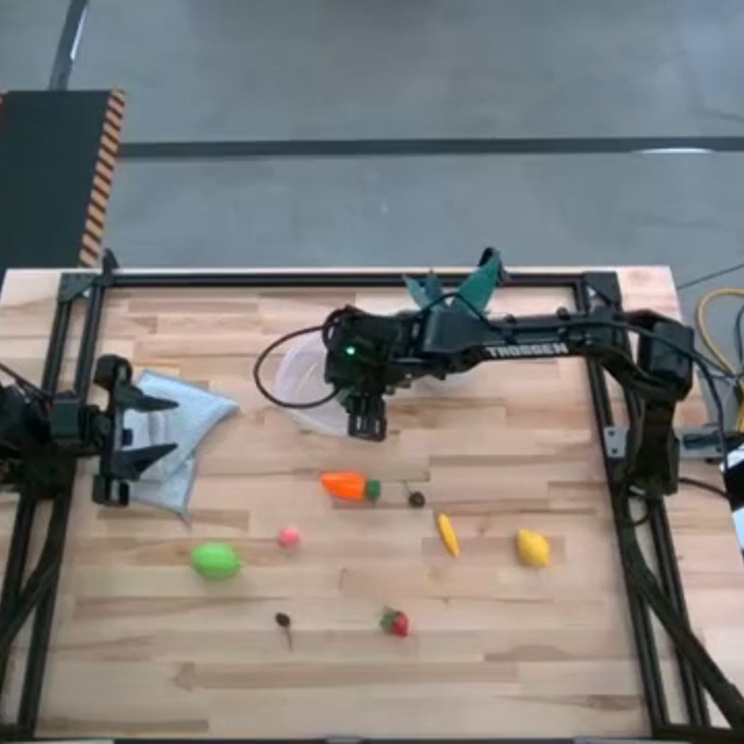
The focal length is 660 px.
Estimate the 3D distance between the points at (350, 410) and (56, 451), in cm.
38.7
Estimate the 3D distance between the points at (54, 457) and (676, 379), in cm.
72.5
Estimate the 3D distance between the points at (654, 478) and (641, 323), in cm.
28.5
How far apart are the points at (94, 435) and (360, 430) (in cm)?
35.0
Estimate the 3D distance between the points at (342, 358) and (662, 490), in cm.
49.5
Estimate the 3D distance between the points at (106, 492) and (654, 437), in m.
0.686
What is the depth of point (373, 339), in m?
0.827
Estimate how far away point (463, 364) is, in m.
0.789
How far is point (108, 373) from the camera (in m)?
0.811
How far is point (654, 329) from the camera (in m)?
0.718
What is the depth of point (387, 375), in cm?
88.0
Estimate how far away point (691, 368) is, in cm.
69.3
